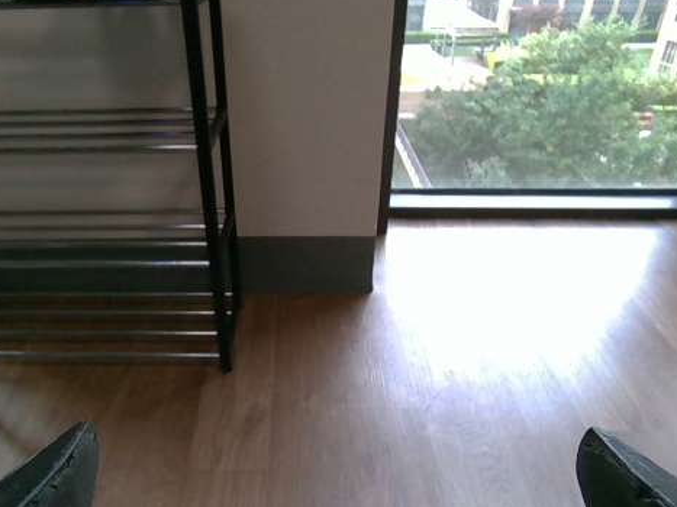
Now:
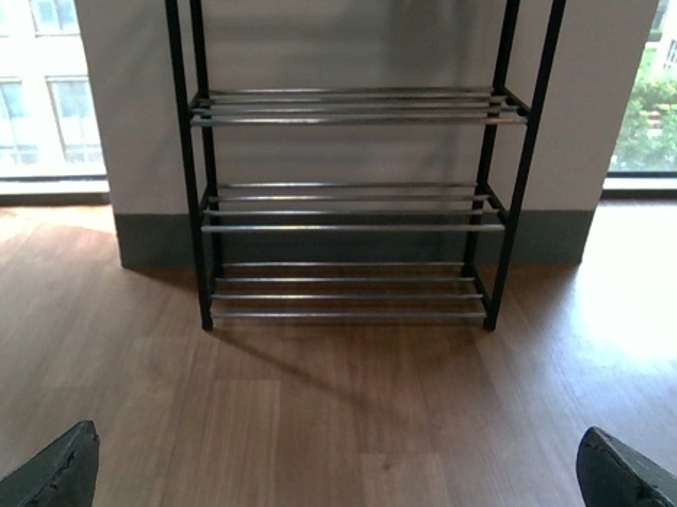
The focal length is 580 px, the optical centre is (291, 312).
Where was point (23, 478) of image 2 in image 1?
on the gripper
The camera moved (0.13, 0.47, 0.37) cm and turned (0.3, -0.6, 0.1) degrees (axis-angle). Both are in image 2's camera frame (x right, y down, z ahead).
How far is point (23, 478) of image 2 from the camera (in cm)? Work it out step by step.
Same point in image 1: it moves with the camera, so can't triangulate
Depth ≈ 8.1 cm
